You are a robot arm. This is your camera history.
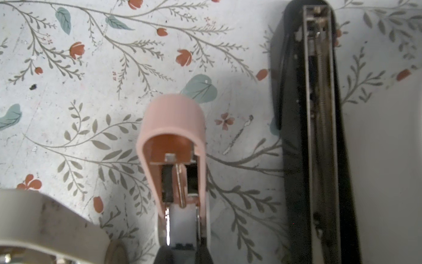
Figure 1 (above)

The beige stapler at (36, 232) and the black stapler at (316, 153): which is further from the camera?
The black stapler.
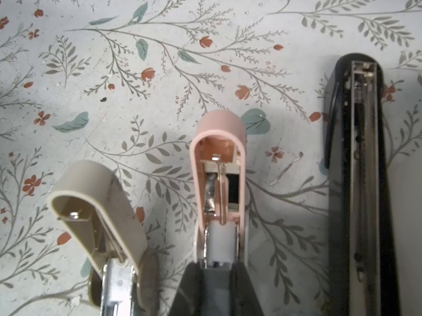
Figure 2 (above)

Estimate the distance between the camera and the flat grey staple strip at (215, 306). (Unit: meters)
About 0.090 meters.
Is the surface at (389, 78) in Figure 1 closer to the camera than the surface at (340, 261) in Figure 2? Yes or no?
No.
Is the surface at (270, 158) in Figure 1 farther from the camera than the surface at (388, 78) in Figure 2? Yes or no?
No.
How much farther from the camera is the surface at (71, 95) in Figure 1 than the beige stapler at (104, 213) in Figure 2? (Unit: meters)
0.036 meters.
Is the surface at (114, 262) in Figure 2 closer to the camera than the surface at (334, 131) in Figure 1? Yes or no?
No.
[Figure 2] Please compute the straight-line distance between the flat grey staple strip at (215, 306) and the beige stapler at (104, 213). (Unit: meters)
About 0.051 meters.
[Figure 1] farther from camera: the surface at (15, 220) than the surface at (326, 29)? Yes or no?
No.
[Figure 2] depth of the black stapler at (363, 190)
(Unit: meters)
About 0.118 meters.
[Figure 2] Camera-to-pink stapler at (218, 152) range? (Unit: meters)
About 0.099 meters.
